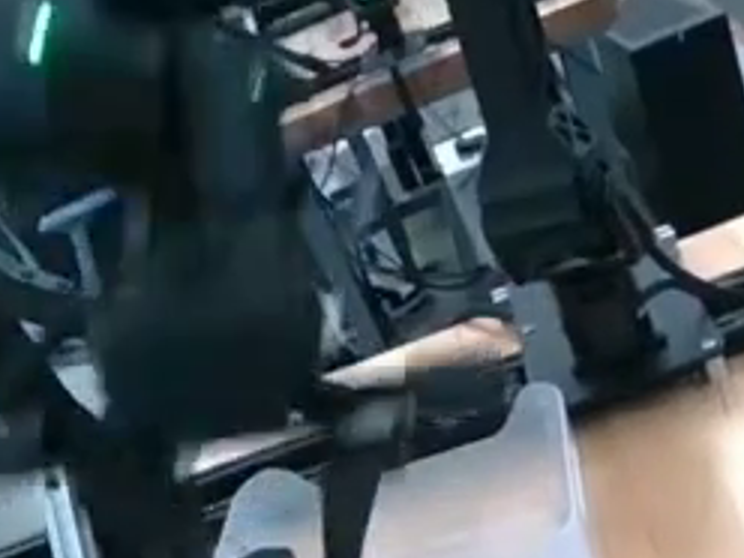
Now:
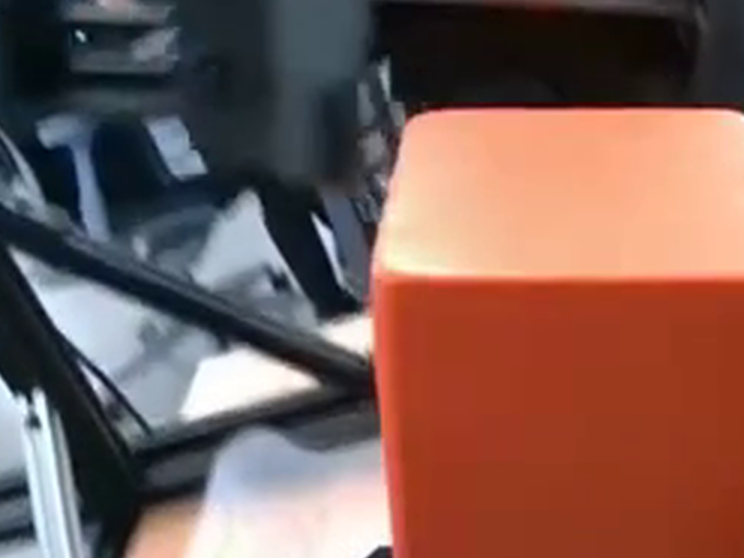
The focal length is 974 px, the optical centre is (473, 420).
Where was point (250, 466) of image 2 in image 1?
[266, 505]
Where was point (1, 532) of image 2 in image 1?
out of view
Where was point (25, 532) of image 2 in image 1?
out of view
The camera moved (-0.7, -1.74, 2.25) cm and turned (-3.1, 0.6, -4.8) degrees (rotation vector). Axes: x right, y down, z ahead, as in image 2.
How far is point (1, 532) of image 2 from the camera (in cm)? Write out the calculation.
Same point in image 1: out of view, so can't triangulate
Depth ≈ 66.2 cm
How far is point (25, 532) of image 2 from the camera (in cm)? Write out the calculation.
Same point in image 1: out of view, so can't triangulate
Depth ≈ 65.8 cm
